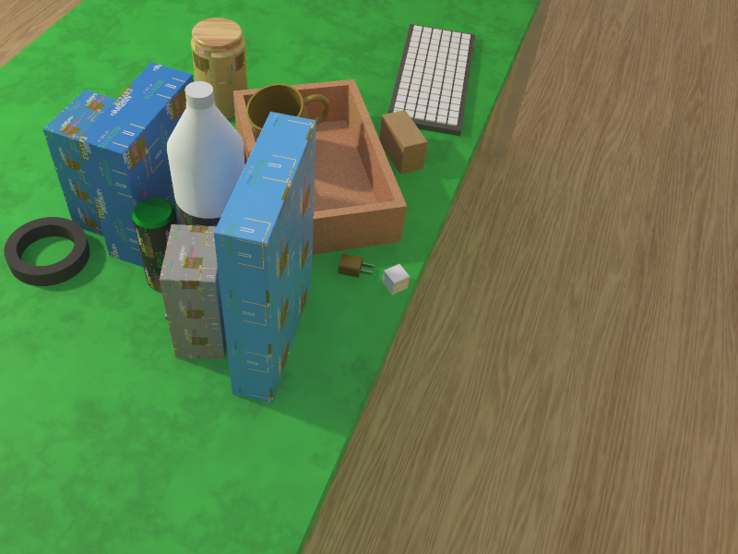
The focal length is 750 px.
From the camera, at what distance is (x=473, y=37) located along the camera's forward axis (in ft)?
4.807

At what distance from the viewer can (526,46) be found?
76.59 inches

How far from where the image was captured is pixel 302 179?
81.6cm

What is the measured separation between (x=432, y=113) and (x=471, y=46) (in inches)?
9.15

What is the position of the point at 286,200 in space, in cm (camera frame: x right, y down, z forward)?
(-8.3, -7.6, 75.4)

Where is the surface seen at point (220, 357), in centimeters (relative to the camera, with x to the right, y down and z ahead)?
(-19.1, 10.3, 96.5)

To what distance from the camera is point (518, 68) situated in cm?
199.8

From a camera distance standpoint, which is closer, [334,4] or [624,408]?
[334,4]

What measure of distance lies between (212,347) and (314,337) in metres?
0.135

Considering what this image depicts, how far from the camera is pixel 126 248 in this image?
3.393 ft

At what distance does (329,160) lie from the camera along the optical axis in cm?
122.3

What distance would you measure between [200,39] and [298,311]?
0.480 metres

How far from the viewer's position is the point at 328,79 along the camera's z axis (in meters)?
1.365

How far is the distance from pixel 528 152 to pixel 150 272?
59.57 inches

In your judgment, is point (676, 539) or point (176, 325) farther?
point (676, 539)

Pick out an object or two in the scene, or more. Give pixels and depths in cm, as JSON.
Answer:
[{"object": "can", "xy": [153, 234], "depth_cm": 93.7}, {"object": "box", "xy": [133, 153], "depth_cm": 91.5}]

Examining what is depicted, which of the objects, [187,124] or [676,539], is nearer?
[187,124]

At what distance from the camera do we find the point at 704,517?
5.099 ft
